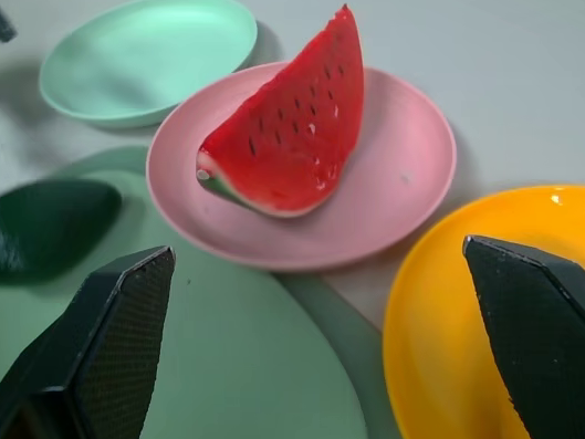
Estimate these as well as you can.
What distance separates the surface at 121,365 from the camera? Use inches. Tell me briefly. From the viewpoint of this photo, the surface at 121,365 is 2.6 in away.
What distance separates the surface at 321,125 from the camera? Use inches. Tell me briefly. From the viewpoint of this photo, the surface at 321,125 is 9.9 in away.
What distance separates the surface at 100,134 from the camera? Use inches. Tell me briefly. From the viewpoint of this photo, the surface at 100,134 is 13.7 in away.
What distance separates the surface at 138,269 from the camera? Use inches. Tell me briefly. From the viewpoint of this photo, the surface at 138,269 is 3.1 in away.
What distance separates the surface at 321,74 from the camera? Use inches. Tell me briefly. From the viewpoint of this photo, the surface at 321,74 is 9.7 in away.
